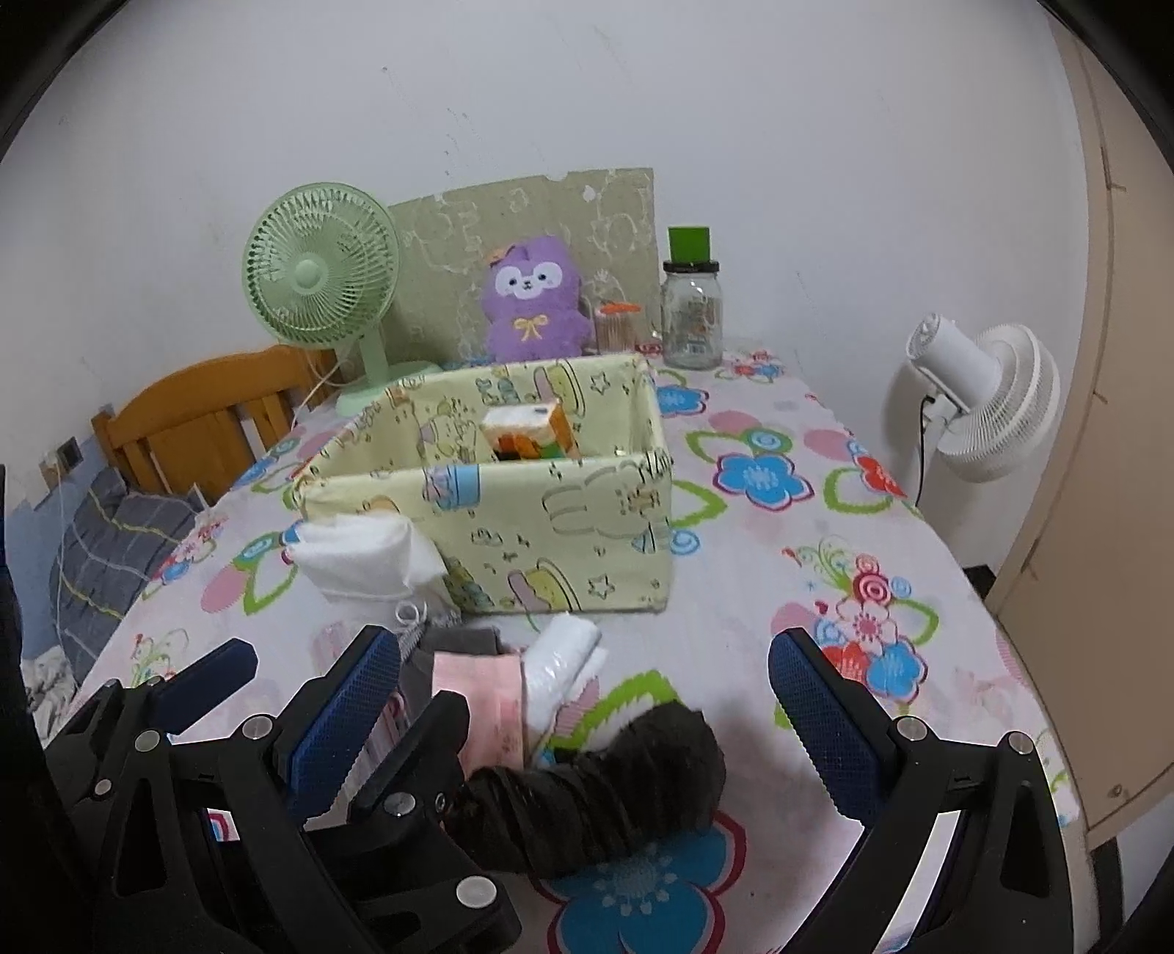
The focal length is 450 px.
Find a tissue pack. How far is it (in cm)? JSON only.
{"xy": [525, 434], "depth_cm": 28.2}
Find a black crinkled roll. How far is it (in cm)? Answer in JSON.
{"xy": [595, 786], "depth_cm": 14.0}
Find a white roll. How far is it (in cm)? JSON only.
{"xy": [558, 672], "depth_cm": 20.1}
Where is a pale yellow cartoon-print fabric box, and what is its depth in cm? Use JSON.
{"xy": [588, 536], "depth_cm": 21.0}
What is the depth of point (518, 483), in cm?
19.2
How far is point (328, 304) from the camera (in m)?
0.430
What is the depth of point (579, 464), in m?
0.188
